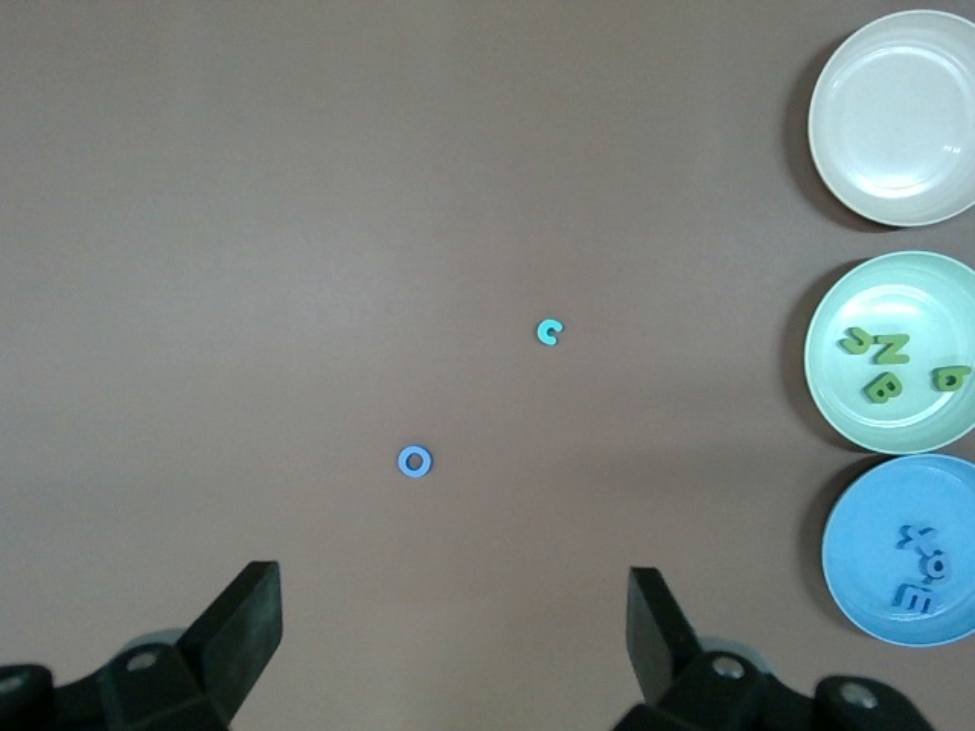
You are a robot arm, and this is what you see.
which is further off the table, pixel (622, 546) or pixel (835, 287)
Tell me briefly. It's pixel (835, 287).
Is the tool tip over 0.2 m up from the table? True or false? true
